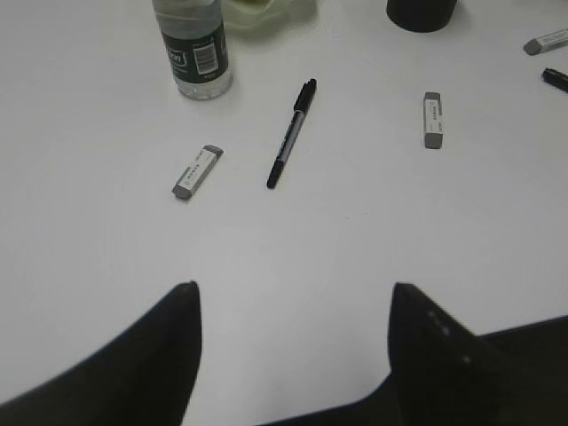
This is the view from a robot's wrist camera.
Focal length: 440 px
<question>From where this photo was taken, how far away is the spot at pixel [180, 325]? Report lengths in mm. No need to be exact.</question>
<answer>Around 100 millimeters.</answer>
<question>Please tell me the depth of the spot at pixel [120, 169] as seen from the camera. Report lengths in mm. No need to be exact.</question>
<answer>Around 411 millimeters.</answer>
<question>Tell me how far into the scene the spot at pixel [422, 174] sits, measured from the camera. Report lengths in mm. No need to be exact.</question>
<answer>Around 405 millimeters.</answer>
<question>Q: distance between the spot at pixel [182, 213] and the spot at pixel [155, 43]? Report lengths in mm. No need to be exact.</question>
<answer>Around 233 millimeters.</answer>
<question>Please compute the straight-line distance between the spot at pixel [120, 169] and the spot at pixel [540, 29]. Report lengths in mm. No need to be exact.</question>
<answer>Around 491 millimeters.</answer>
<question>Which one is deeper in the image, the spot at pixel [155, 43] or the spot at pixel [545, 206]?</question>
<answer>The spot at pixel [155, 43].</answer>
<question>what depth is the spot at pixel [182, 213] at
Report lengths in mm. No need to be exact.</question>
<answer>Around 385 millimeters.</answer>
